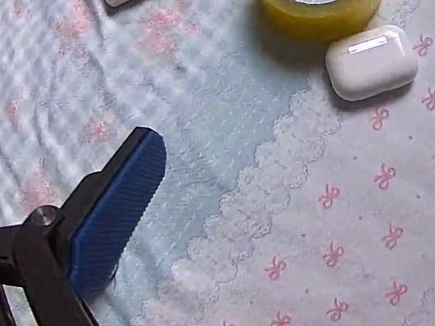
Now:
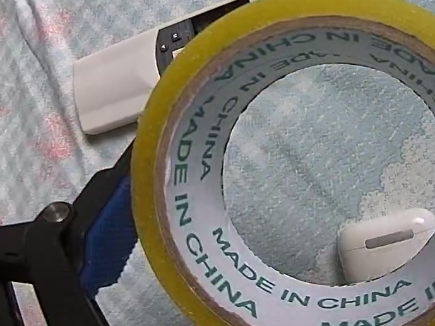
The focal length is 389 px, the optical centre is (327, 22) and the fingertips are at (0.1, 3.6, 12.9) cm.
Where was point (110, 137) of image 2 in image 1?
[131, 6]
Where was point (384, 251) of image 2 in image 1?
[364, 53]
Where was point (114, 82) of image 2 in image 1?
out of view
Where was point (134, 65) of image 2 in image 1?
out of view
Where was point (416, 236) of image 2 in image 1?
[389, 42]
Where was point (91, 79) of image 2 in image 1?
out of view
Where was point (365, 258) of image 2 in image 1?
[347, 60]
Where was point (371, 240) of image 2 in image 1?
[352, 47]
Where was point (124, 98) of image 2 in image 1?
out of view
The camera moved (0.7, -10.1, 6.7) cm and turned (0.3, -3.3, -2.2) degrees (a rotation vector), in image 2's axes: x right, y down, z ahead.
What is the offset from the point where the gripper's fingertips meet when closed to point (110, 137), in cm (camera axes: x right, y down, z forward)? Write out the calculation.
In image 1: (131, 6)
Lens distortion: too large to triangulate
Depth by eye ≈ 23.8 cm
Right of the camera ≈ -15.5 cm
Down from the camera ≈ 8.2 cm
From the fingertips = (right, down, depth) − fingertips = (-15.5, 8.2, 23.8) − (0.1, 3.6, 12.9) = (-15.6, 4.6, 10.9) cm
Between the fingers? no
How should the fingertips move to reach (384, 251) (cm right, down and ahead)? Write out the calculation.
In image 1: (364, 53)
Lens distortion: too large to triangulate
Depth by eye ≈ 18.3 cm
Right of the camera ≈ 3.1 cm
Down from the camera ≈ 12.5 cm
From the fingertips = (right, down, depth) − fingertips = (3.1, 12.5, 18.3) − (0.1, 3.6, 12.9) = (3.0, 8.9, 5.4) cm
Between the fingers? no
